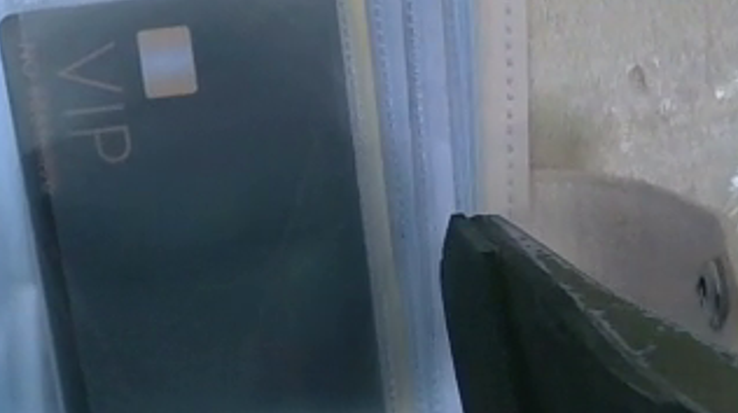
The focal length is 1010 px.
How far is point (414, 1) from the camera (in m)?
0.165
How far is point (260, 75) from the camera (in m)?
0.161
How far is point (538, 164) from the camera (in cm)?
17.9
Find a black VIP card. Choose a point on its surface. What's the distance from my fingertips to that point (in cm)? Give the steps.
Where the fingertips would meet: pixel (211, 234), depth ~ 14.8 cm
Black VIP card: pixel (178, 89), depth ~ 16.1 cm
Ahead = object depth - fingertip depth = 16.1 - 14.8 = 1.3 cm
Right of the fingertips ~ -0.6 cm
Down from the fingertips ~ -2.1 cm
Total distance = sqrt(ahead**2 + right**2 + down**2) = sqrt(1.3**2 + (-0.6)**2 + (-2.1)**2) = 2.5 cm
